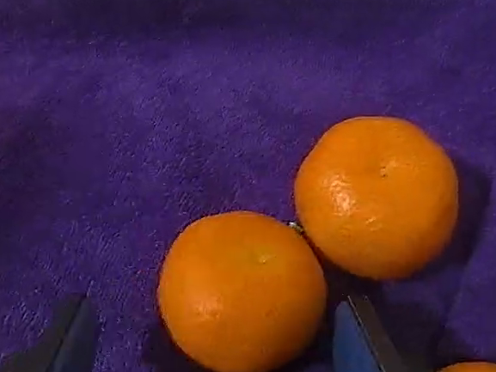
Input: Width of the orange at [240, 286] please. Round it. Reply in plain English.
Output: 4 centimetres, roughly.
Input: dist the orange at [240, 286] to the purple towel at [87, 112]? Round it. Reply in plain English.
Output: Looks like 11 centimetres.
Input: Which is farther away in this picture, the purple towel or the orange at [240, 286]? Reply in plain English.
Output: I think the purple towel.
